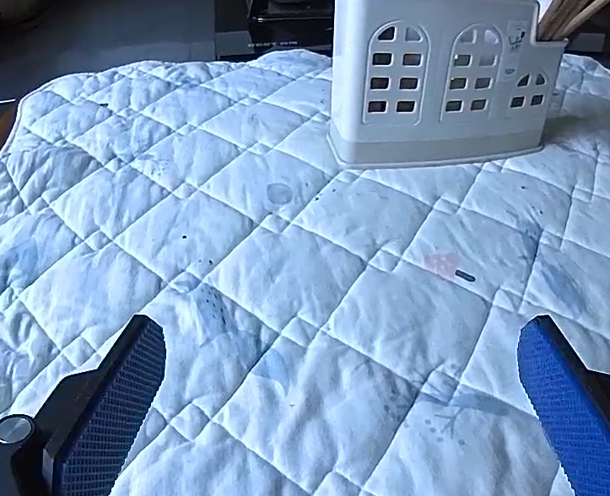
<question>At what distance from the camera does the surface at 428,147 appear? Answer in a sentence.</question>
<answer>The range from the camera to the surface at 428,147 is 40.1 cm.</answer>
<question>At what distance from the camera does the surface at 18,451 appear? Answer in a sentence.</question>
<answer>The range from the camera to the surface at 18,451 is 6.9 cm.</answer>
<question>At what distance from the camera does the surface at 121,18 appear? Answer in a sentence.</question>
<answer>The range from the camera to the surface at 121,18 is 80.0 cm.</answer>
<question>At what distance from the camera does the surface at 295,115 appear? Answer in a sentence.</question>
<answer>The range from the camera to the surface at 295,115 is 46.7 cm.</answer>
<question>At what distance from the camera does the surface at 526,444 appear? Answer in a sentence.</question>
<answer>The range from the camera to the surface at 526,444 is 21.9 cm.</answer>
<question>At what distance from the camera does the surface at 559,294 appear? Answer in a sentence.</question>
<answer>The range from the camera to the surface at 559,294 is 29.5 cm.</answer>
